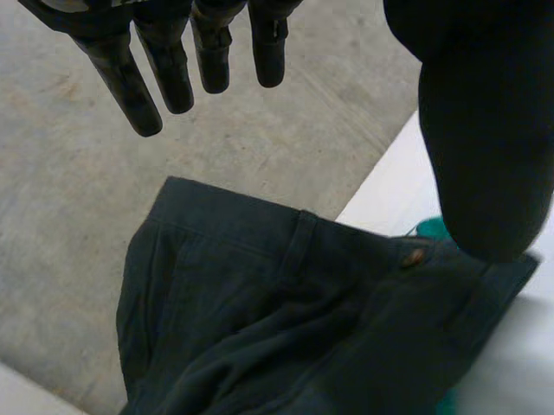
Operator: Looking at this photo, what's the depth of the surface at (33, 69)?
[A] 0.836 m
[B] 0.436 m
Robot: [B]
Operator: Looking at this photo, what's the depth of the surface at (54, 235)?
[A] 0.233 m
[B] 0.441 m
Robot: [B]
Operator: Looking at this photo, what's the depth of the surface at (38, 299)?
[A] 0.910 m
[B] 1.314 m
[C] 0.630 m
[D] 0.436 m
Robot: [D]
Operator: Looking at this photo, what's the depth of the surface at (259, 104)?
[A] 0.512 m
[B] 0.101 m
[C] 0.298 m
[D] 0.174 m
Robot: [A]
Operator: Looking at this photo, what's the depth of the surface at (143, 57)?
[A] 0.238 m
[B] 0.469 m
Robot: [B]
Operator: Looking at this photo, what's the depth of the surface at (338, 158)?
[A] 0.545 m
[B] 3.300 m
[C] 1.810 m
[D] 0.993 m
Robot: [A]
